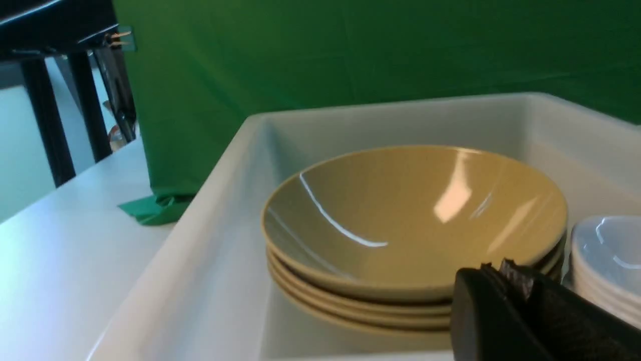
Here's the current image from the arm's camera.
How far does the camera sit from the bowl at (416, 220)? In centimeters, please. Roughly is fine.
Looks like 42 centimetres.
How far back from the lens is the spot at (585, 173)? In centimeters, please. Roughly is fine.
Depth: 49 centimetres.
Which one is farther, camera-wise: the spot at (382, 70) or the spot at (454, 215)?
I'd go with the spot at (382, 70).
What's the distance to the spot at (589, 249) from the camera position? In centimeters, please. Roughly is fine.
The spot at (589, 249) sits about 28 centimetres away.
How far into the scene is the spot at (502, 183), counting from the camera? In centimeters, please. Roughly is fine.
It's roughly 39 centimetres from the lens.
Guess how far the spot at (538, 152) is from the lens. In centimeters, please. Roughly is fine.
Around 59 centimetres.
